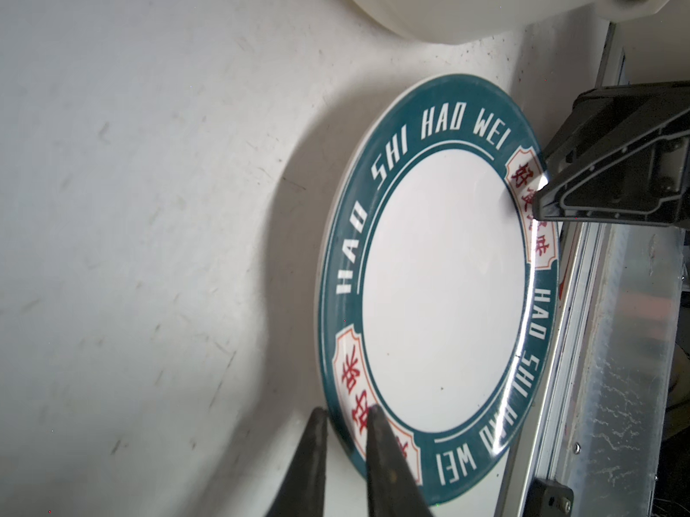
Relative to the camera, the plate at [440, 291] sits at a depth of 13.7 cm.
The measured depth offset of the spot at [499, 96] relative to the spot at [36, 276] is 7.2 cm.
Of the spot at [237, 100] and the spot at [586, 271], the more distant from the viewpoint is the spot at [586, 271].
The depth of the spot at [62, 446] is 6.9 cm.
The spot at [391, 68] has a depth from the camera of 11.7 cm.
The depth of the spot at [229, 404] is 9.2 cm.
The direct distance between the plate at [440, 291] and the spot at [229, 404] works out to 9.7 cm.
